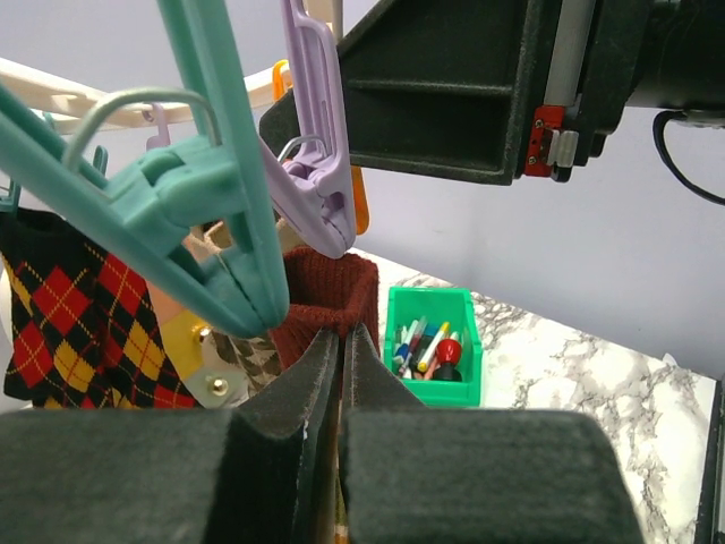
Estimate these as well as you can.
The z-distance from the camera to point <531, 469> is 3.1 centimetres.
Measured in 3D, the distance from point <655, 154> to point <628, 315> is 25.2 centimetres.
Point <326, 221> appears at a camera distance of 12.4 centimetres.
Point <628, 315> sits 70.0 centimetres from the camera.
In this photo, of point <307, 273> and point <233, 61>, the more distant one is point <307, 273>.
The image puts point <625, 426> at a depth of 54.9 centimetres.
